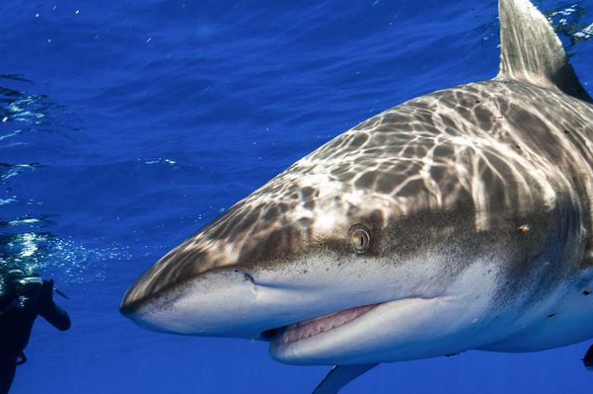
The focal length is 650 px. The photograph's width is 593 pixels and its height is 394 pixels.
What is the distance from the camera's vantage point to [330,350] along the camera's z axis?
253 cm

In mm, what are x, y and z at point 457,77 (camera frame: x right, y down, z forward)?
(4142, -3059, 16639)

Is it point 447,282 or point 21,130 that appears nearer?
point 447,282

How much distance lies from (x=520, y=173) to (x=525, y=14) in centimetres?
270

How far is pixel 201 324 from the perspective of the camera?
2329 millimetres

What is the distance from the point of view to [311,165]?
334 centimetres

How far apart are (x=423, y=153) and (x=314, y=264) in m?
1.17

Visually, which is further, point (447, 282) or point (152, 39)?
point (152, 39)

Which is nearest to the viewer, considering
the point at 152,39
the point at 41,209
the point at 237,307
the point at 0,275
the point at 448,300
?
the point at 237,307

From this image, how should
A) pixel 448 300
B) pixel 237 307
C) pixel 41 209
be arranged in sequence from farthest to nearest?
pixel 41 209, pixel 448 300, pixel 237 307

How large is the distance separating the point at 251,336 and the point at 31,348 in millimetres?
37002

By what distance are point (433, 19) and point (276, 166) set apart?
756 cm

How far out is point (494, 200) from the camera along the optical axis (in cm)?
286

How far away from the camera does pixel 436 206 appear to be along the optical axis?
104 inches

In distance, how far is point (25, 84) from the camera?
39.6ft

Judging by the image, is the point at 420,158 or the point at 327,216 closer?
the point at 327,216

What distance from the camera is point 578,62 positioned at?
54.0 feet

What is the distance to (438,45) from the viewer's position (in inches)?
580

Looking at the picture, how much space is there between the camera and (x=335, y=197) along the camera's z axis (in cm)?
263

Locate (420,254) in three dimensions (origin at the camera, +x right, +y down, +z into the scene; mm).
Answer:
(484, 223, 2491)

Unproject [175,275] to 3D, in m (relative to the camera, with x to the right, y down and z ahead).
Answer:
(-0.42, 0.28, 2.26)

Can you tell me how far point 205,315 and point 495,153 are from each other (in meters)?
1.82

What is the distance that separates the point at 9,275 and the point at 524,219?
21.5m
